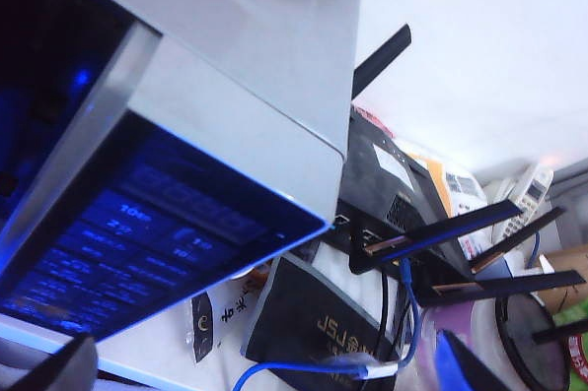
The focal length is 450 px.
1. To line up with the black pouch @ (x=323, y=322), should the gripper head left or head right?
Right.
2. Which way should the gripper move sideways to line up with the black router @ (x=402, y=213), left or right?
Right.
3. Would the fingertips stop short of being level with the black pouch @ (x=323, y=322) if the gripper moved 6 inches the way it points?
Yes.
